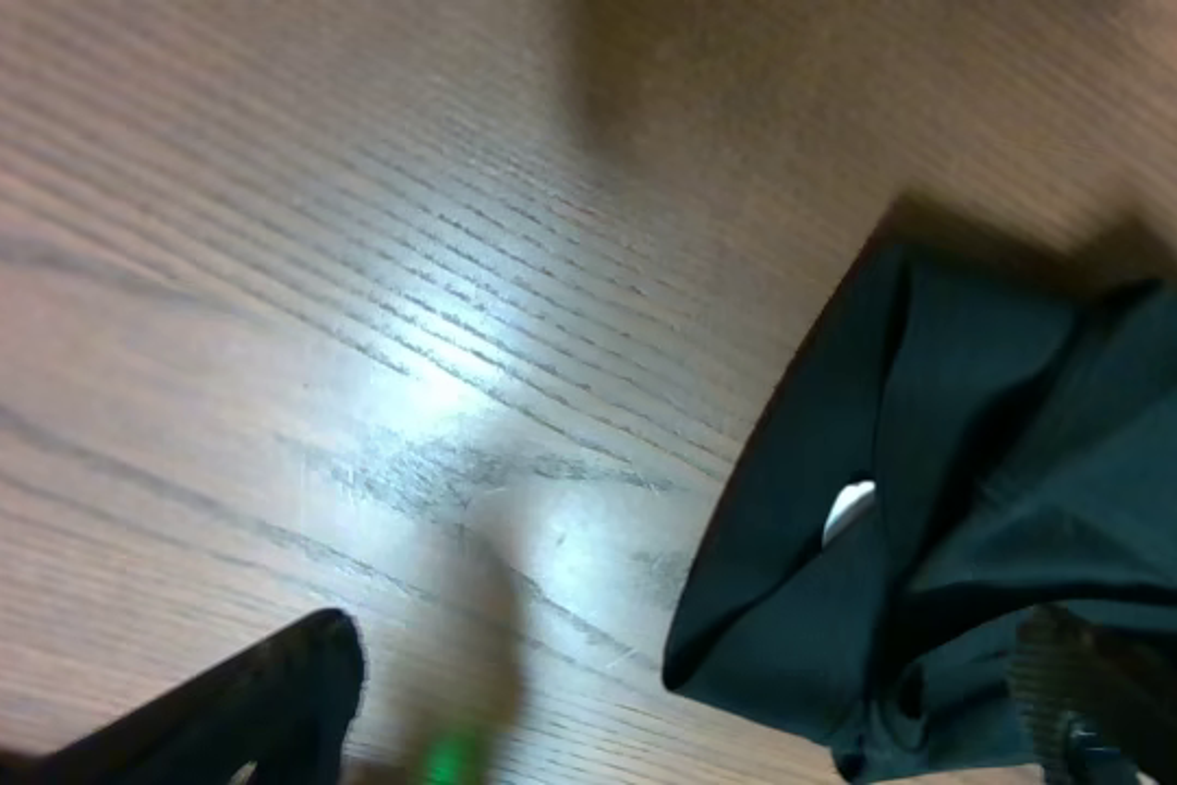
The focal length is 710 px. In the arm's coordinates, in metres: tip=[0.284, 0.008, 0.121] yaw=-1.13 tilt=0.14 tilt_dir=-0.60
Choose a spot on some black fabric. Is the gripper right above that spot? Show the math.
Black fabric: pixel (1123, 478)
Going straight down, the gripper lands at: (635, 339)
Offset right in the image ≈ 0.156 m
Offset up in the image ≈ -0.043 m
Image right, in the arm's axes = (cos(yaw), sin(yaw)) = (cos(-1.13), sin(-1.13)) = (0.427, -0.904)
Image up, in the arm's axes = (-sin(yaw), cos(yaw)) = (0.904, 0.427)
Move = offset right × image right + offset up × image up = 0.156 × (0.427, -0.904) + (-0.043) × (0.904, 0.427) = (0.028, -0.159) m
Target = tip + move = (0.284, 0.008) + (0.028, -0.159) = (0.312, -0.151) m
Distance to move = √(0.028² + (-0.159)²) = 0.161 m
Lined up (within 0.02 m)? 0.161 ≥ 0.02, so no
